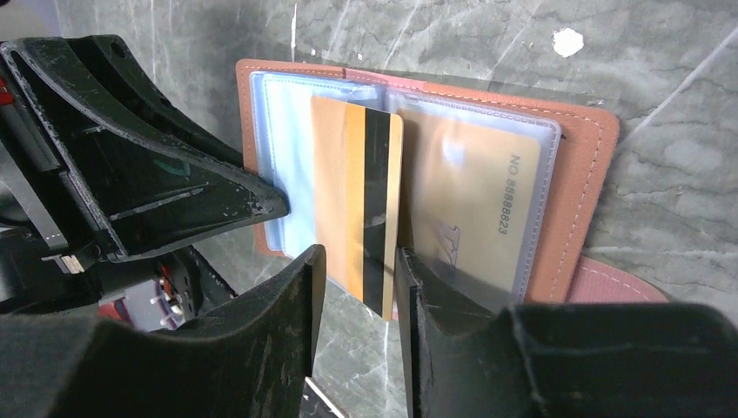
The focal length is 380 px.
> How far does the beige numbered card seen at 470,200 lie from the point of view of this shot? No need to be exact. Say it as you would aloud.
One hundred twenty-one millimetres
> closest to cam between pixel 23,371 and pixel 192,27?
Pixel 23,371
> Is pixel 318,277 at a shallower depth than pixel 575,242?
No
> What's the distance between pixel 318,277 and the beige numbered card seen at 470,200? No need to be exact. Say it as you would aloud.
Sixty millimetres
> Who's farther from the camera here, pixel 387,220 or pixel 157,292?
Pixel 157,292
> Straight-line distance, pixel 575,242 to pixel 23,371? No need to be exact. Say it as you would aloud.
One hundred twelve millimetres
